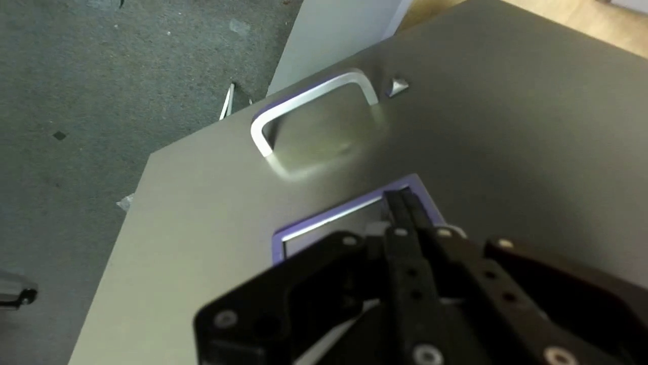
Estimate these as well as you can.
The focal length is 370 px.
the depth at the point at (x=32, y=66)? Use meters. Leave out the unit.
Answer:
1.42
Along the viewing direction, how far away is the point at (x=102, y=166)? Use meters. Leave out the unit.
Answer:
1.73
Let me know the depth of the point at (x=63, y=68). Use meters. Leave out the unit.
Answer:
1.44
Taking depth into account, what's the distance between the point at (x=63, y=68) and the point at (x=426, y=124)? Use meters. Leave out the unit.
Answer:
1.60
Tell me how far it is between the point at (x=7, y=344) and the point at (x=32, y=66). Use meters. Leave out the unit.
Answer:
1.92
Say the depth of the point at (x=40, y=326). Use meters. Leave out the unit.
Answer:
2.32
